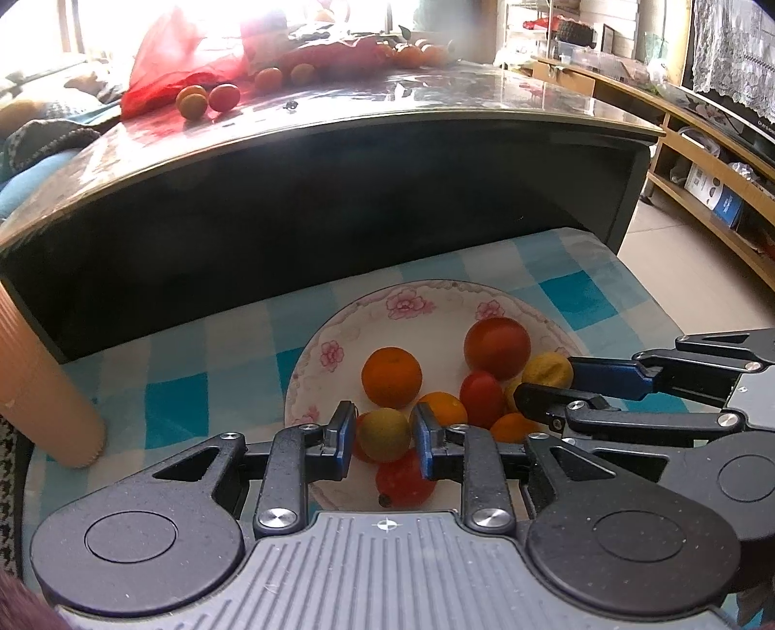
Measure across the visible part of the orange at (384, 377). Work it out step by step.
Actual size: about 3.6 cm
Opposite edges: (361, 377), (422, 377)
Size in the image = 422 - 361 = 61 px
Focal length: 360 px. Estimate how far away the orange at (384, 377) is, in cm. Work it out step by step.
Distance from the camera = focal length * actual size / size in the image = 360 * 3.6 / 61 = 21.2 cm
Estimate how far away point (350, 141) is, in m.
0.21
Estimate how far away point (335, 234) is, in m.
0.26
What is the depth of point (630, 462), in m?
0.08
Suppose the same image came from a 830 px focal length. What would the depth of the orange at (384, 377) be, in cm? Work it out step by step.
Distance from the camera = focal length * actual size / size in the image = 830 * 3.6 / 61 = 49.0 cm
